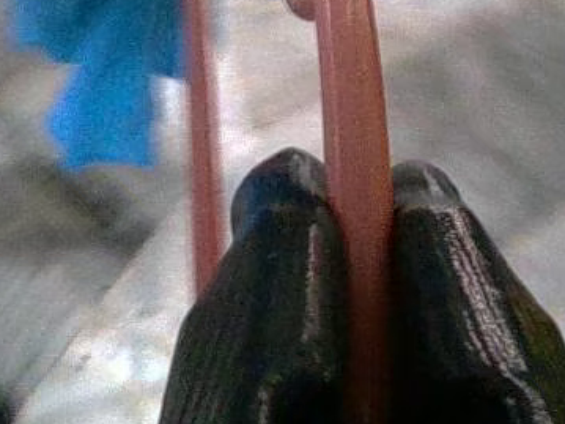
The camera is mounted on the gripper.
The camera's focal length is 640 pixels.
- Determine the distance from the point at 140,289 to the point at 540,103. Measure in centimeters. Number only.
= 60.8
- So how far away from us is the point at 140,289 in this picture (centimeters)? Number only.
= 74.1
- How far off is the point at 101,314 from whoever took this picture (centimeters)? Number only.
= 72.9
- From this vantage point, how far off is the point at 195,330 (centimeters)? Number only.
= 6.6
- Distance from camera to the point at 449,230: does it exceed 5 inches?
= no
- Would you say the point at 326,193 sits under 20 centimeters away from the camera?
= yes
